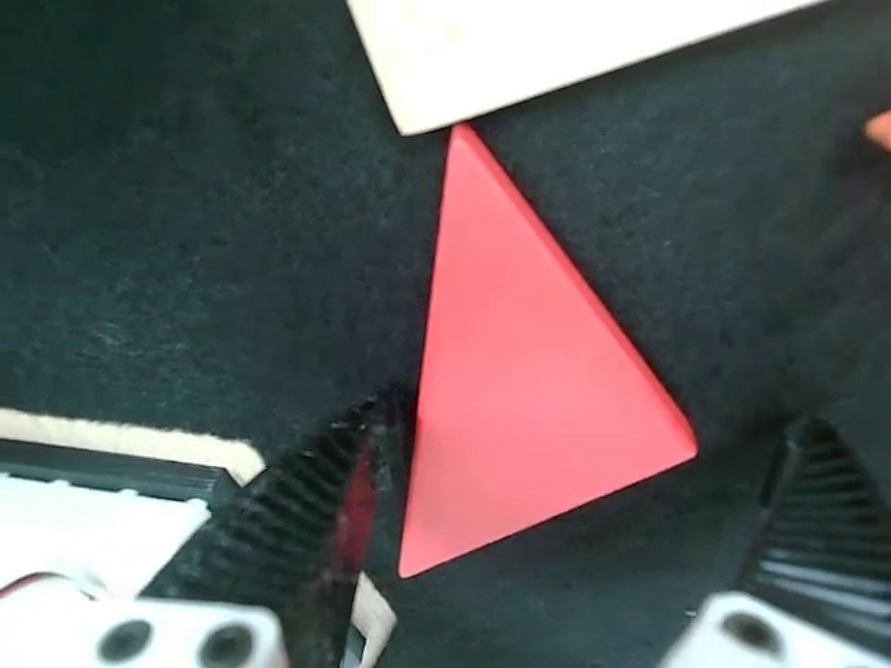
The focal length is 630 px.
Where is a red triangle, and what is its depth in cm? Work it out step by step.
Location: (546, 414)
Edge pixels: (425, 349), (654, 376)
Apparent span = sqrt((654 - 425)**2 + (376 - 349)**2) = 231 px
Real span ~ 3.9 cm
Distance = focal length * real span / apparent span = 630 * 3.9 / 231 = 10.6 cm
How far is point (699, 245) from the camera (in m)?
0.098
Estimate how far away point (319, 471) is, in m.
0.101
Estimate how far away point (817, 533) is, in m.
0.087
